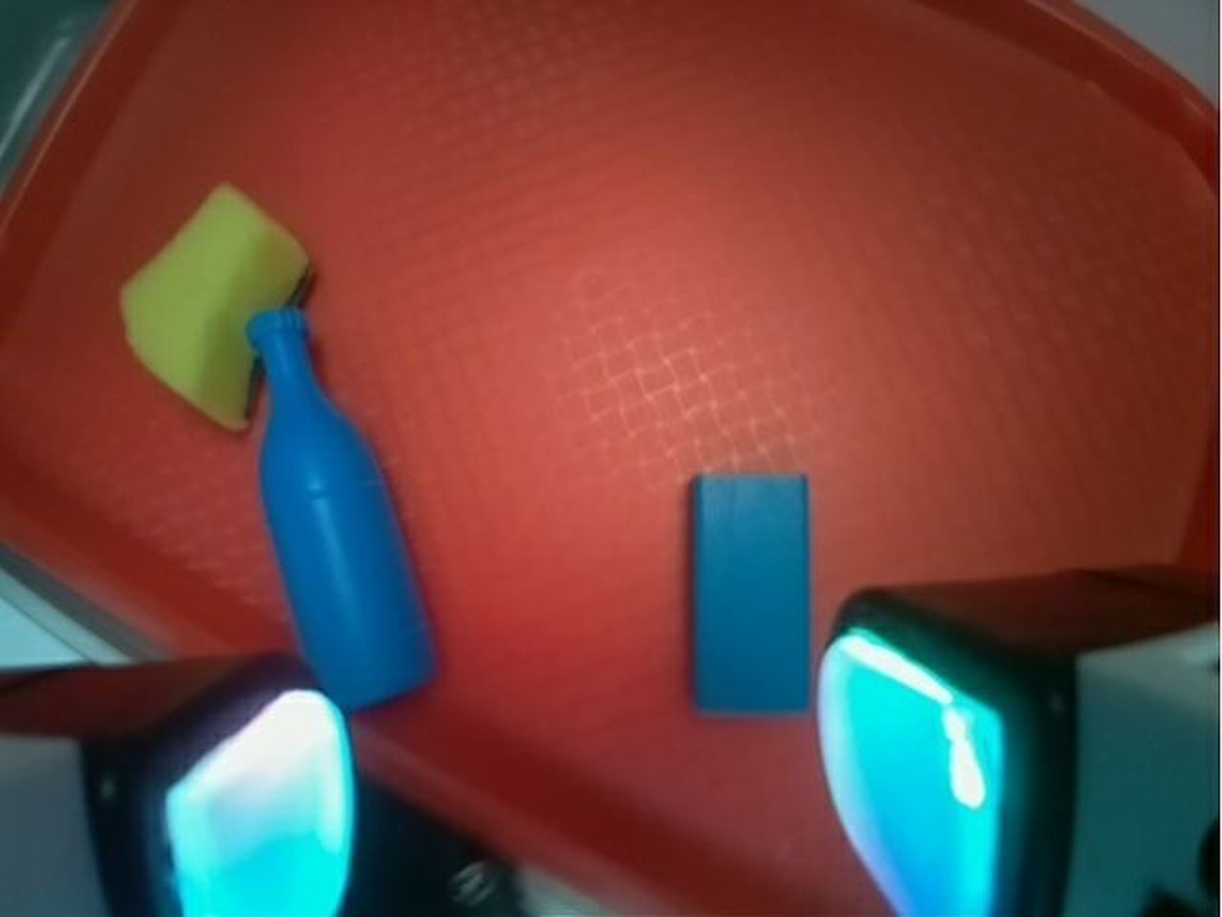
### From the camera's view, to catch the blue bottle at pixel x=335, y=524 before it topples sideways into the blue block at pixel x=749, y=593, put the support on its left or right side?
Right

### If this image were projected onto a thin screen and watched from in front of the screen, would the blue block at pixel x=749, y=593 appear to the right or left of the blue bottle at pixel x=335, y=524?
Right

